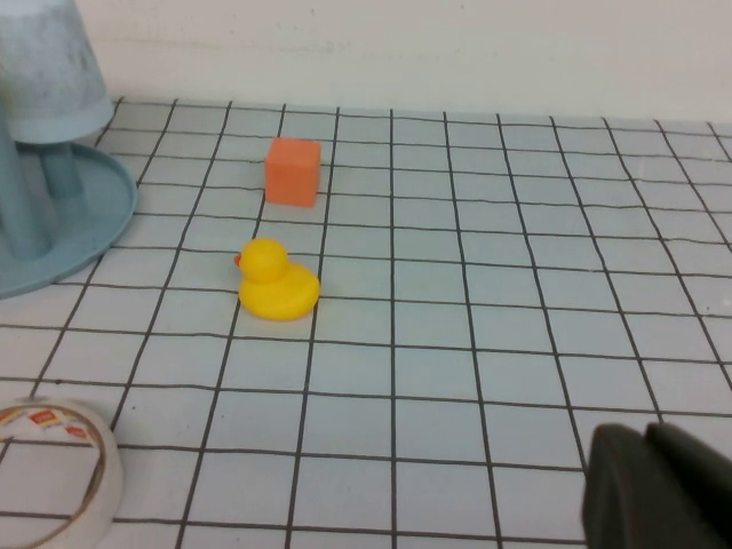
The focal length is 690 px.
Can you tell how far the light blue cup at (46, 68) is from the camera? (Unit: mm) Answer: 412 millimetres
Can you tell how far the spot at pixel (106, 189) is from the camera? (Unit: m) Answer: 0.486 metres
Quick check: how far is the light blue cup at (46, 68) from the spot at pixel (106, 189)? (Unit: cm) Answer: 9.7 centimetres
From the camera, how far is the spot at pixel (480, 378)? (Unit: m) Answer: 0.378 metres
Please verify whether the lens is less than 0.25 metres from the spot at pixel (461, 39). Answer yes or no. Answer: no
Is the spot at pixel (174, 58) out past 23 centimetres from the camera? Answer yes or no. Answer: yes
